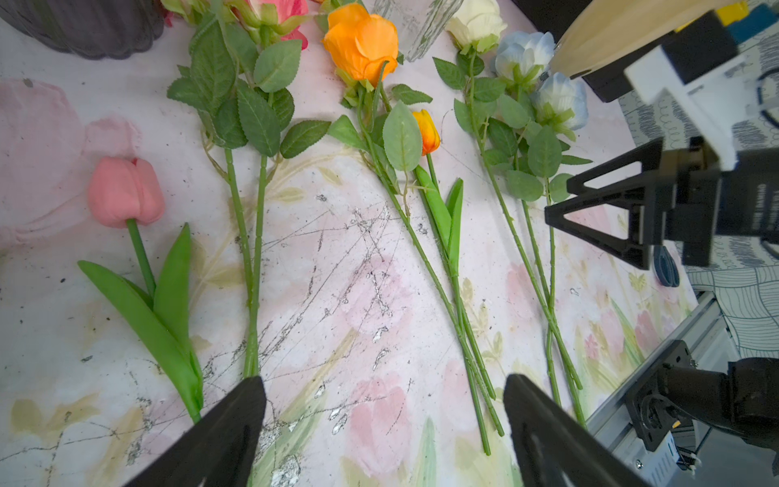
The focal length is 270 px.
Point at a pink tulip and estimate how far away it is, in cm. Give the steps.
Location: (126, 191)
Opposite edges: (125, 228), (127, 159)
Span in pixels = √((127 − 125)² + (228 − 159)²) = 69 px
True span ≈ 4.2 cm
Depth = focal length × true span ÷ span in pixels = 270 × 4.2 ÷ 69 = 16.4 cm
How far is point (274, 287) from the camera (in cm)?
22.4
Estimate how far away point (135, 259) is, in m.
0.19
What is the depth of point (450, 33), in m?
0.39
